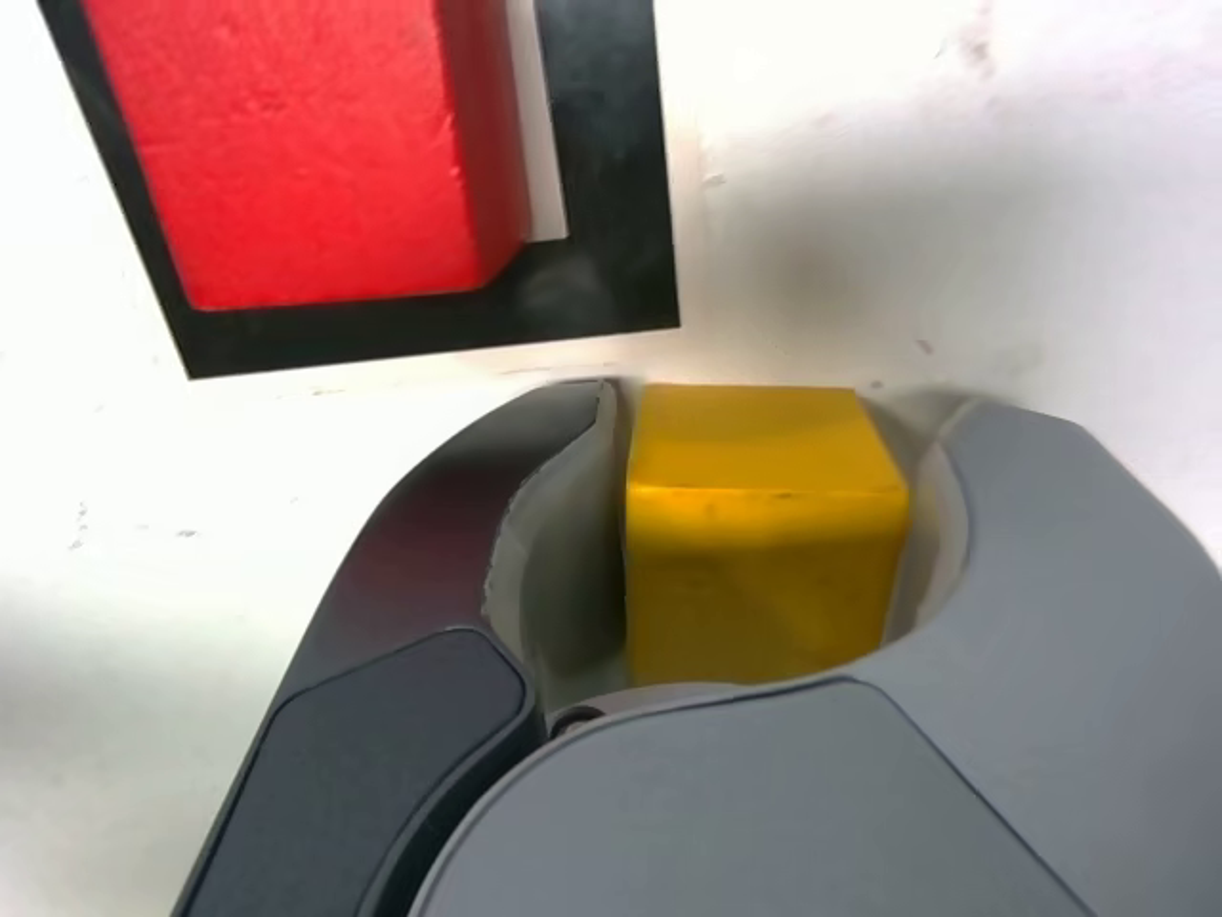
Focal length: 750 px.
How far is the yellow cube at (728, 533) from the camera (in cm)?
10.5
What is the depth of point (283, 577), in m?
0.167
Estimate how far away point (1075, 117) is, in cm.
11.5
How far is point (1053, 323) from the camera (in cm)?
13.0
